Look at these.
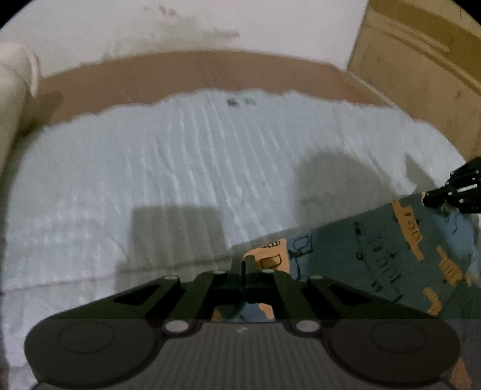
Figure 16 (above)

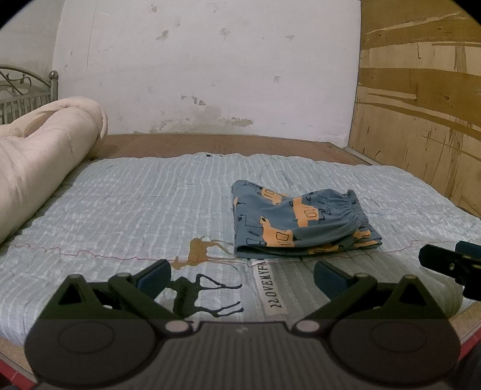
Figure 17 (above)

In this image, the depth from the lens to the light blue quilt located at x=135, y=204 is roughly 39 cm.
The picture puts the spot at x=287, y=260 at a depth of 26 cm.
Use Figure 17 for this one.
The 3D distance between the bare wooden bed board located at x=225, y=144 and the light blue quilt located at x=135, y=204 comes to 79 cm.
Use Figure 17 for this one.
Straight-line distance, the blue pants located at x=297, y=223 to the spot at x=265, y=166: 33 cm.
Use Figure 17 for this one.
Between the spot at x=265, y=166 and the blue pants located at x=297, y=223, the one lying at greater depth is the spot at x=265, y=166.
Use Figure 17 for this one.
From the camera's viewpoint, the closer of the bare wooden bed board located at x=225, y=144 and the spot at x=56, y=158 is the spot at x=56, y=158.
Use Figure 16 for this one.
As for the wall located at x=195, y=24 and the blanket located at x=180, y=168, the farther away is the wall.
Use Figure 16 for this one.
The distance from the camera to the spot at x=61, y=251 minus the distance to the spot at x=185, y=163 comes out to -9 cm.
